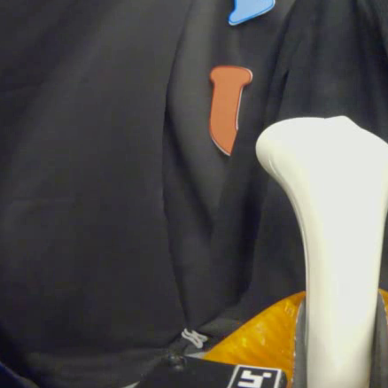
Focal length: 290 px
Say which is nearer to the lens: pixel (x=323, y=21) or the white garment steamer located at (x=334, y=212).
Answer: white garment steamer located at (x=334, y=212)
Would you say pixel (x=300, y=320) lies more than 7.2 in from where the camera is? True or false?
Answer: false
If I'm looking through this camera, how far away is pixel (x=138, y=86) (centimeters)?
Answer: 77.6
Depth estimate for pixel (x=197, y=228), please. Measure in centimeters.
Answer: 103.7
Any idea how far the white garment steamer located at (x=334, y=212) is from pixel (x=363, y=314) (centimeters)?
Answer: 5.4
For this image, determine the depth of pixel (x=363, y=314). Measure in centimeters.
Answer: 9.4
